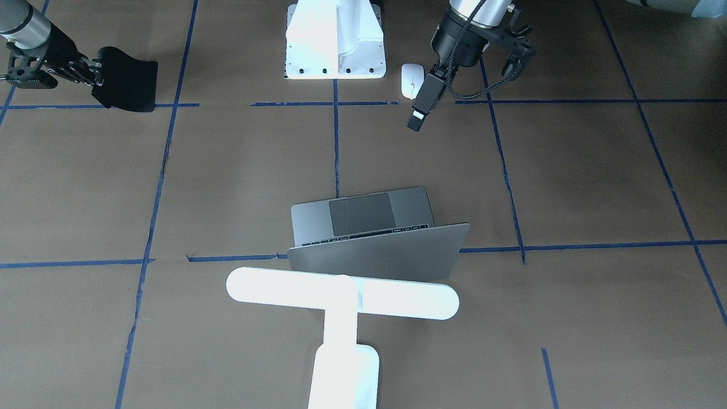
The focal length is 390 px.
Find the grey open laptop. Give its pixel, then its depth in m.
(397, 237), 0.641 m
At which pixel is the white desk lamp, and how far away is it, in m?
(345, 376), 0.417 m
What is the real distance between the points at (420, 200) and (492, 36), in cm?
42.3
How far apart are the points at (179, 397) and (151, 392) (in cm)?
5.2
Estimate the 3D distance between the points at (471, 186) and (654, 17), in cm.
87.3
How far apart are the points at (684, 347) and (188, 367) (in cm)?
97.0
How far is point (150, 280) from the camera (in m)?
0.797
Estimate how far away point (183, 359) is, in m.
0.741
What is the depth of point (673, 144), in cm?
100.2
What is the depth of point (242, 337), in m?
0.759
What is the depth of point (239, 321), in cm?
77.6
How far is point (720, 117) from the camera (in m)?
1.035
